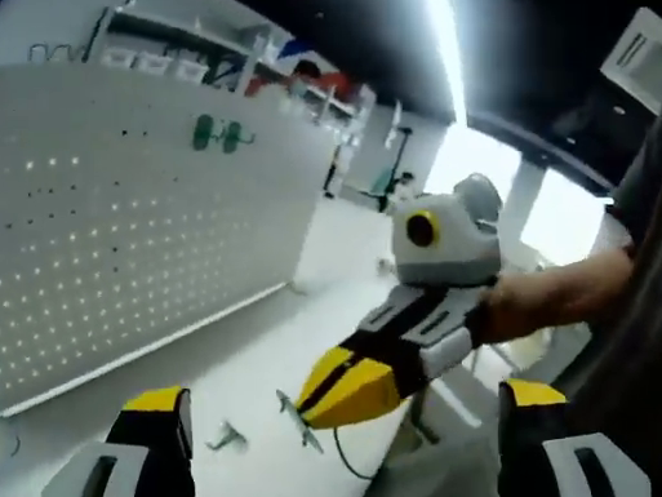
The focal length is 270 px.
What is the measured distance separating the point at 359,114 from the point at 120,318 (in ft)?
16.727

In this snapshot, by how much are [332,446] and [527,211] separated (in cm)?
556.7

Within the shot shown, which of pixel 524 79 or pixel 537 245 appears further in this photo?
pixel 537 245

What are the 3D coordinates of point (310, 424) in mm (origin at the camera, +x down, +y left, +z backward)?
(83, 11, -111)

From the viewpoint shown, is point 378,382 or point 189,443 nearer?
point 189,443

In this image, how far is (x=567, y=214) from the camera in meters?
3.788

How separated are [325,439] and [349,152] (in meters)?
4.967

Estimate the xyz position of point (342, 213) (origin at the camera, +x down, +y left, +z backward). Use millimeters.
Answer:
(-206, -68, -1618)

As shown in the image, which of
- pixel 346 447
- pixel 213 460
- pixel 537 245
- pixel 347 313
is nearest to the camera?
pixel 213 460

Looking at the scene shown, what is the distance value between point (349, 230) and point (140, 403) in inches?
49.86

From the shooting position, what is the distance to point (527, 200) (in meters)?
4.243

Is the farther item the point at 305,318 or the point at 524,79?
the point at 524,79

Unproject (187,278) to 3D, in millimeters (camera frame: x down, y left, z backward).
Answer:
(42, 212, -366)

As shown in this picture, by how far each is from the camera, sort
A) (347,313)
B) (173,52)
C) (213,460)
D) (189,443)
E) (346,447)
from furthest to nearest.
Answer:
(173,52) → (347,313) → (346,447) → (213,460) → (189,443)

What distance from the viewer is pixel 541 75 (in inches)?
79.79

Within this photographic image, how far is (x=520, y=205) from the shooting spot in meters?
4.328

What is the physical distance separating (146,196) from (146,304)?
149mm

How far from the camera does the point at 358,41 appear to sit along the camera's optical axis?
2.914 meters

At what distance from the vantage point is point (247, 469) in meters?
0.231

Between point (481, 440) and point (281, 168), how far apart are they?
0.496 meters

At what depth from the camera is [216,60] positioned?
89.48 inches

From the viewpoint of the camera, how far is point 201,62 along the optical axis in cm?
214.7

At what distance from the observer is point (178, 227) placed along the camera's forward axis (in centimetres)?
31.7
